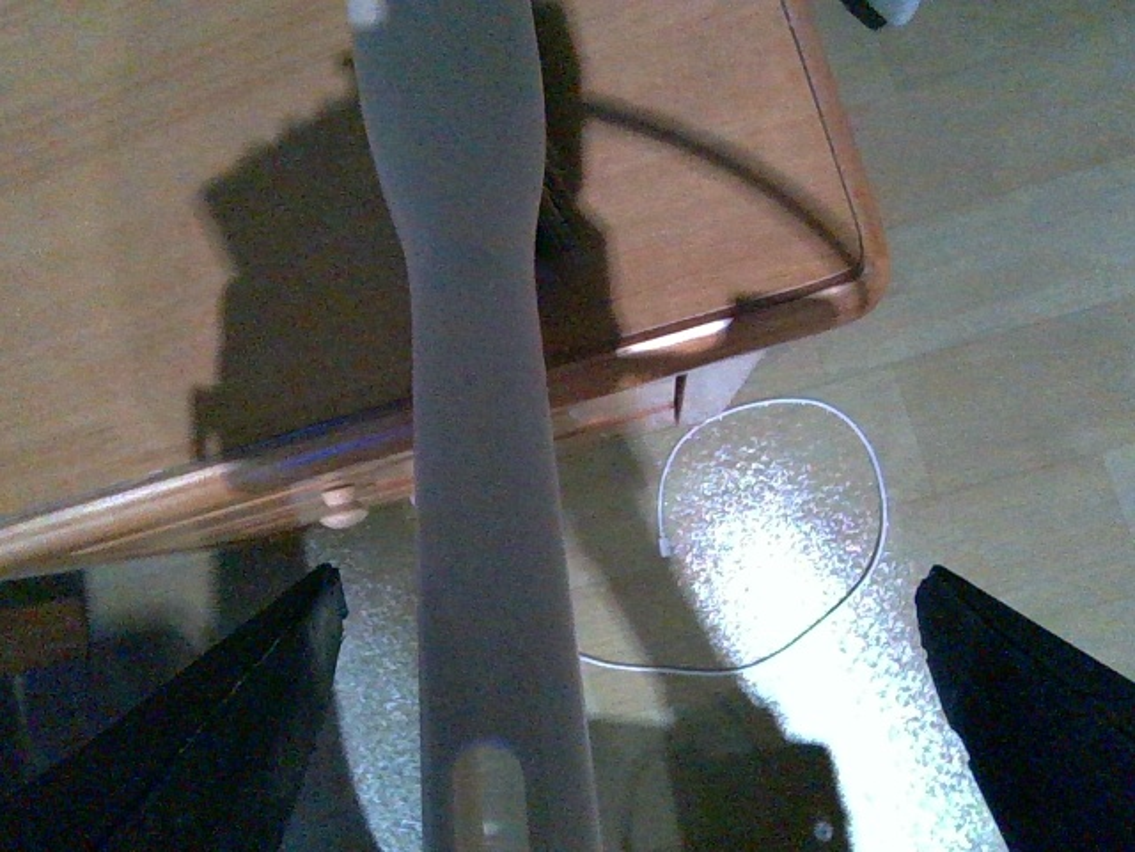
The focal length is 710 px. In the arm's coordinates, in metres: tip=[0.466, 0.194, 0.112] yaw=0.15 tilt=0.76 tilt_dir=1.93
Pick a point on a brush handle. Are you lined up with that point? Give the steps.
Brush handle: at (470, 446)
Going straight down, the gripper lands at: (689, 590)
Offset right in the picture ~ -0.023 m
Offset up in the picture ~ 0.021 m
Picture right, in the arm's axes = (cos(yaw), sin(yaw)) = (cos(0.15), sin(0.15)) = (0.989, 0.149)
Picture up, in the arm's axes = (-sin(yaw), cos(yaw)) = (-0.149, 0.989)
Move = offset right * picture right + offset up * picture up = -0.023 * (0.989, 0.149) + 0.021 * (-0.149, 0.989) = (-0.026, 0.017) m
Target = tip + move = (0.466, 0.194) + (-0.026, 0.017) = (0.440, 0.211) m
Length of the move = sqrt((-0.026)**2 + 0.017**2) = 0.031 m
Lined up (within 0.02 m)? 0.031 >= 0.02, so no
